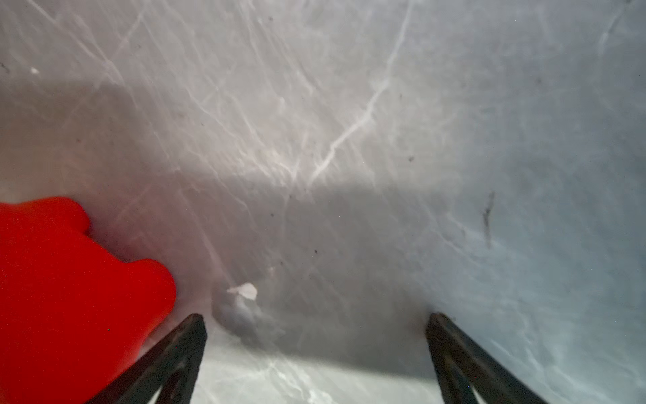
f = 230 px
Input: What is the true 3D distance from the point at (373, 155) to the point at (430, 241)? [millimeters] A rough figure will do.
Output: 41 mm
Input: What's the camera depth reading for the red bank @ (70, 279)? [millimeters] A rough figure will do.
Output: 79 mm
Input: What's the distance from my viewpoint to the small pale scrap @ (244, 291)? [millimeters] A rough figure will do.
Output: 103 mm
Input: Please tell me the depth of the point at (383, 127) as seen from the camera. [millimeters] A rough figure will do.
Output: 90 mm
Input: What's the distance from my viewpoint to the point at (200, 265)? [millimeters] A rough figure will do.
Output: 103 mm
Input: the point at (330, 49) further than 200 mm from cam
Yes or no?
Output: no
